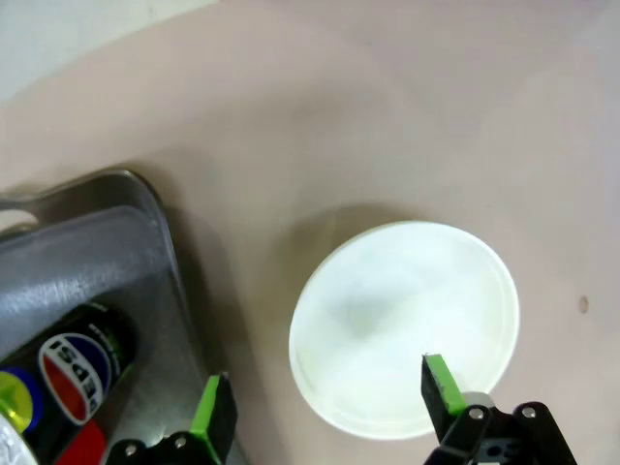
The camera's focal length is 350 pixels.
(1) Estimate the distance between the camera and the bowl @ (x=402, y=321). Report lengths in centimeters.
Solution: The bowl @ (x=402, y=321) sits about 19.4 cm away.
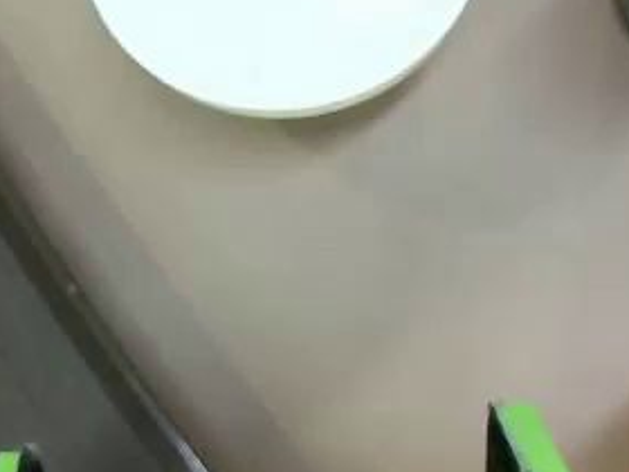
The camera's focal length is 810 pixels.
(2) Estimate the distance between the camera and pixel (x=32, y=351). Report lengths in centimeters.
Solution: Pixel (x=32, y=351) sits about 24.0 cm away.
